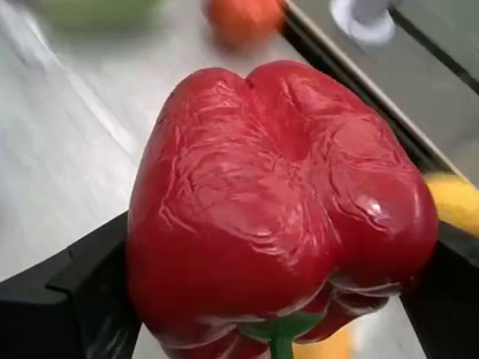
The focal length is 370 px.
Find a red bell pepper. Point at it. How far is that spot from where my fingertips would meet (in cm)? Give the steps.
Where the fingertips would meet: at (270, 218), depth ~ 10.9 cm
Red bell pepper: at (282, 204), depth ~ 6.7 cm
Forward = object depth - fingertip depth = 6.7 - 10.9 = -4.2 cm
Right of the fingertips ~ -0.2 cm
Down from the fingertips ~ -1.0 cm
Straight-line distance = sqrt(forward**2 + right**2 + down**2) = sqrt((-4.2)**2 + (-0.2)**2 + (-1.0)**2) = 4.3 cm
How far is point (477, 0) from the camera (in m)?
1.940
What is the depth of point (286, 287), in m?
0.062
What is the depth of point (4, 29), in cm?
34.7
